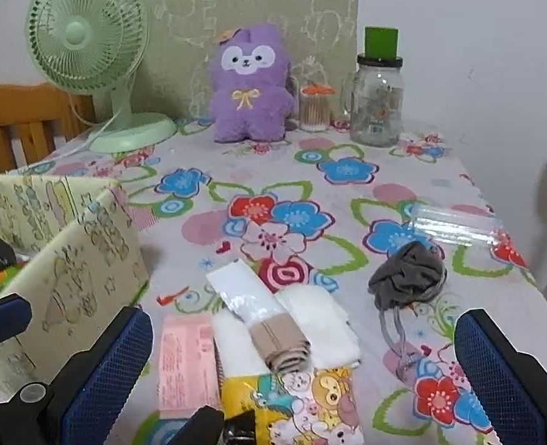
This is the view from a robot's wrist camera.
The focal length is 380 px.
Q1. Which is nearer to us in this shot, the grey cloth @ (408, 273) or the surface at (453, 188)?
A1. The grey cloth @ (408, 273).

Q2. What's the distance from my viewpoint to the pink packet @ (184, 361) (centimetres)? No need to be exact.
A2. 24 centimetres.

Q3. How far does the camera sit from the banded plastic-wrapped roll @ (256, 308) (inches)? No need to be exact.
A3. 9 inches.

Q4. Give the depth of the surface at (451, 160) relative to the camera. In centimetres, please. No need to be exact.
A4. 53 centimetres.

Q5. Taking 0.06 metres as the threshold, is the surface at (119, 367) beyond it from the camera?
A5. Yes.

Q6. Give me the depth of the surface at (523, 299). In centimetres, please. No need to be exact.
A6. 28 centimetres.

